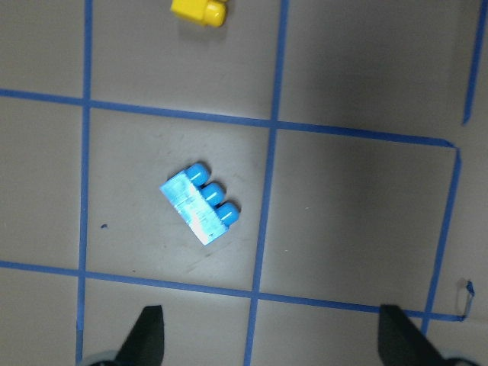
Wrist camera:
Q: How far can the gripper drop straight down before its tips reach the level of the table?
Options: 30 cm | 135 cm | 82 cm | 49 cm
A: 30 cm
